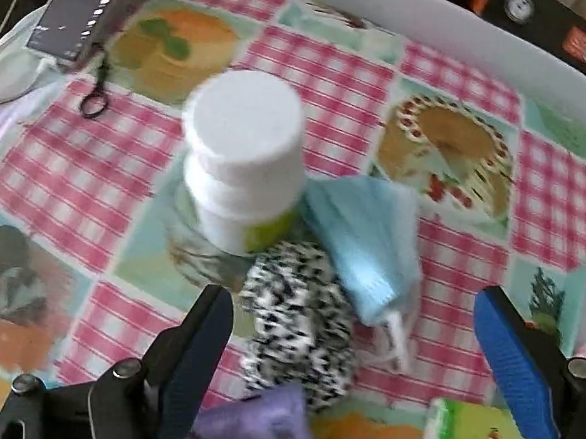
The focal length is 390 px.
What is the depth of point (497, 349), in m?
0.092
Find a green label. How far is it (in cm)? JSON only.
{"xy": [271, 233], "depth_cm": 19.2}
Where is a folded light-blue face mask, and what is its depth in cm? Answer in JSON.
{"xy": [368, 243], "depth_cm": 20.6}
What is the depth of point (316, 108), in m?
0.284
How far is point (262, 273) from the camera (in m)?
0.193
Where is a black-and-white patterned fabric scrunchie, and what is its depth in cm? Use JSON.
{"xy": [299, 324], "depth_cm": 17.5}
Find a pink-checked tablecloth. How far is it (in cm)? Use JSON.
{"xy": [58, 161], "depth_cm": 21.0}
